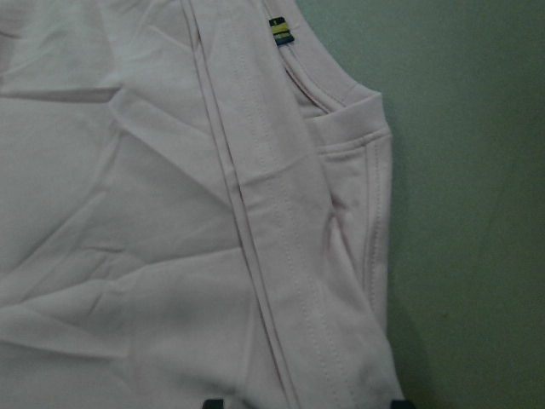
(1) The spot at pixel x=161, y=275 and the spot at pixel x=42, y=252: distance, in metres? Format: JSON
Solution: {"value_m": 0.056}
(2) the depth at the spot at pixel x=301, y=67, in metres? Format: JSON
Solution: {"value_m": 0.203}
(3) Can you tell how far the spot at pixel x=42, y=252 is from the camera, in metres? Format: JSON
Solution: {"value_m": 0.178}
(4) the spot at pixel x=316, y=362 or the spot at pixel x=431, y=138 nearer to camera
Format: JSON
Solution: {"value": "spot at pixel x=316, y=362"}
